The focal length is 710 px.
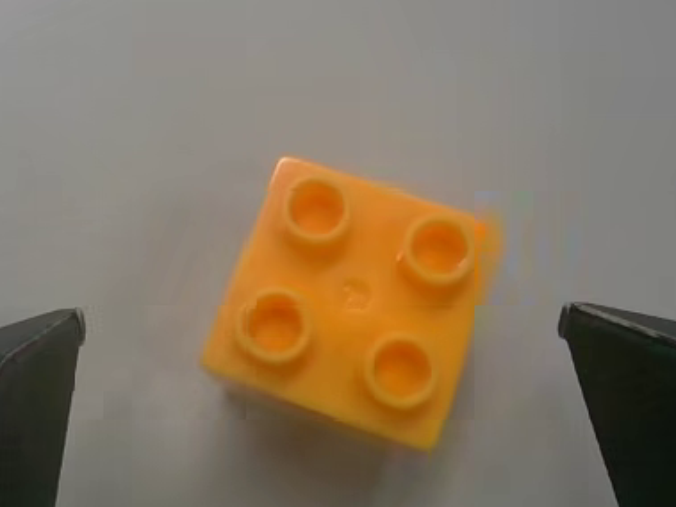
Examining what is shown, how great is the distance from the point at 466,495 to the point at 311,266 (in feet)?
0.14

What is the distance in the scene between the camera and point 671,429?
0.08m

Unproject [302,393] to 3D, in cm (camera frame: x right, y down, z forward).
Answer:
(-0.5, 1.9, 9.5)

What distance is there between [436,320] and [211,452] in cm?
4.4

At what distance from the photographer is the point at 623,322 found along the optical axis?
9.2 cm

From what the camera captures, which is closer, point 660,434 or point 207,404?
point 660,434

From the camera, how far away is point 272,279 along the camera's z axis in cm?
10.0

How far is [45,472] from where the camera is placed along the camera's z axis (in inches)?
3.06

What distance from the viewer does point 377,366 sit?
0.10 metres

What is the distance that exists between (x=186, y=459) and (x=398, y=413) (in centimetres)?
4.0

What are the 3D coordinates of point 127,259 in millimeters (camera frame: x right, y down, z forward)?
(-38, 1, 125)

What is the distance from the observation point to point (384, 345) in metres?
0.10

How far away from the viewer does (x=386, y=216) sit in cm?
10.3

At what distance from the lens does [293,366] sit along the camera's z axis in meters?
0.10

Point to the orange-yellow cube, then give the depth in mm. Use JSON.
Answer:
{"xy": [357, 300], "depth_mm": 99}

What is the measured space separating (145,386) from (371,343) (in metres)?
0.04
